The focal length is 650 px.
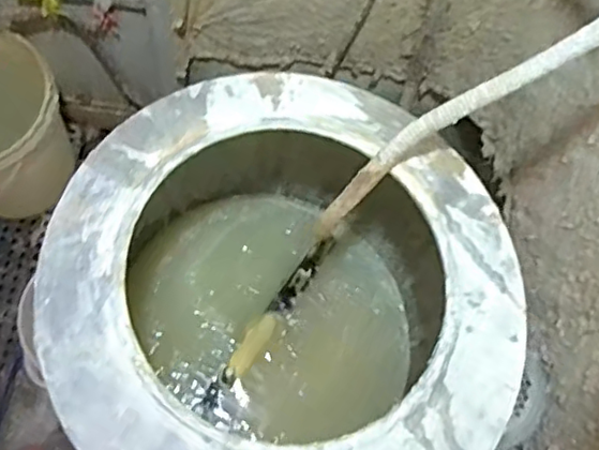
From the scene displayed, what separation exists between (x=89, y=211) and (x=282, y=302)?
0.403 meters

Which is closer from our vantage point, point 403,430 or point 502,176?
point 403,430

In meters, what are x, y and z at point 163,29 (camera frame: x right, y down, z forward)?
(-0.262, -0.375, 1.195)

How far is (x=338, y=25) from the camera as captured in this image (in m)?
1.206

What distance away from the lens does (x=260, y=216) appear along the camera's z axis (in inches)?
39.42

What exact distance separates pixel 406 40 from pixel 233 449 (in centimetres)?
90.9

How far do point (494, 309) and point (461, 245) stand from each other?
6.7 cm

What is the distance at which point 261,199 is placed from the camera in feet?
3.354

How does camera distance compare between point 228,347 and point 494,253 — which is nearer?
point 494,253

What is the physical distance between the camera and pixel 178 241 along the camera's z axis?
0.979 metres

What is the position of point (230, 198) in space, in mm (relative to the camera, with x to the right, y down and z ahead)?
(-112, -43, 1025)

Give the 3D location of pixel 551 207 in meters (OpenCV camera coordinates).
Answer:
(0.425, -0.034, 1.163)

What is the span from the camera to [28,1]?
1.169m

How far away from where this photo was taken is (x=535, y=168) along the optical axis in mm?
1223

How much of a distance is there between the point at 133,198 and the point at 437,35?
79.8cm

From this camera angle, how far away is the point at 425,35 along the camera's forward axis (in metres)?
1.197

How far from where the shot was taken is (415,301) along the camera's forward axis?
979 millimetres

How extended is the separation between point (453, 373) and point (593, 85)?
0.637 meters

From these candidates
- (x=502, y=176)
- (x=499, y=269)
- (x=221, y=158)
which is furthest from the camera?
(x=502, y=176)

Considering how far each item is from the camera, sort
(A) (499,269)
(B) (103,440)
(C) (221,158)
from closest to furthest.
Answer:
(B) (103,440) → (A) (499,269) → (C) (221,158)

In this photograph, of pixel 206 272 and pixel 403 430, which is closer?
pixel 403 430

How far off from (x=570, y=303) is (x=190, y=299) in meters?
0.599

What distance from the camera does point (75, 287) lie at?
610mm
